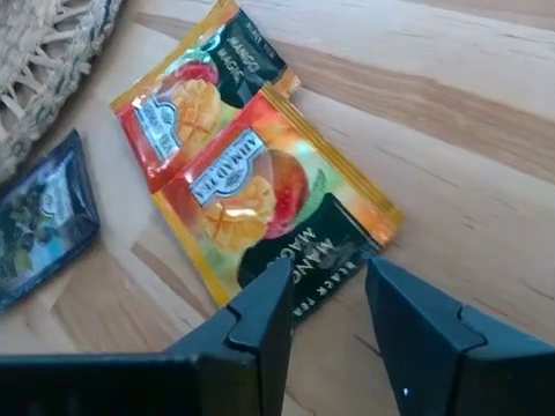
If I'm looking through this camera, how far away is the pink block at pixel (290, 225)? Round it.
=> No pink block in view, so I can't say.
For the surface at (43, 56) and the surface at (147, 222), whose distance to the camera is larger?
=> Probably the surface at (43, 56).
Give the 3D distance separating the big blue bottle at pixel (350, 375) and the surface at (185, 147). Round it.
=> I can't find the big blue bottle in this picture.
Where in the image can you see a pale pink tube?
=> No pale pink tube in view, so I can't say.
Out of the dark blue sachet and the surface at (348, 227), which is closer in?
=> That's the surface at (348, 227).
